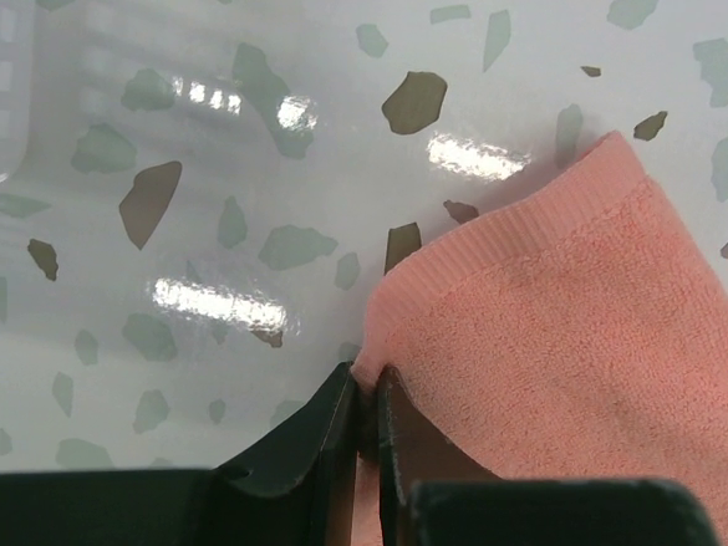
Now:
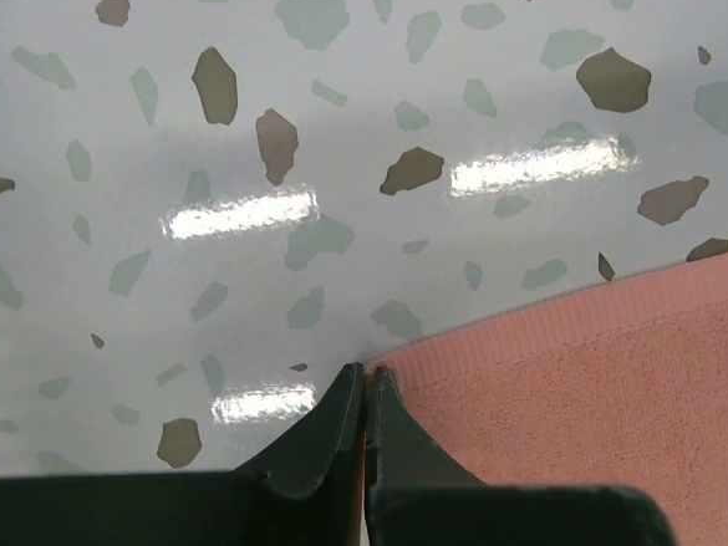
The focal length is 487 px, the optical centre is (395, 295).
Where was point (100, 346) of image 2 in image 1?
out of view
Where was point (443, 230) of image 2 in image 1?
out of view
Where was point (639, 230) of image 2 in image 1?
out of view
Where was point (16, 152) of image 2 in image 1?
out of view
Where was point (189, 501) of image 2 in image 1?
on the gripper
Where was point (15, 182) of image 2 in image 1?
out of view
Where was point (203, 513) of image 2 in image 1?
on the gripper
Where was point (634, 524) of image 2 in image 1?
on the gripper
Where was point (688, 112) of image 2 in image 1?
out of view
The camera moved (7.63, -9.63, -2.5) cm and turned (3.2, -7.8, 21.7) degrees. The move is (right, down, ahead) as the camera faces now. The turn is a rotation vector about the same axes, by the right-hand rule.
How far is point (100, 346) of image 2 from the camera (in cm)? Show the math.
Same point in image 1: out of view, so can't triangulate
Estimated depth ~ 15.3 cm
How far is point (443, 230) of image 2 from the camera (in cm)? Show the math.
Same point in image 1: out of view, so can't triangulate
Estimated depth ~ 14.4 cm
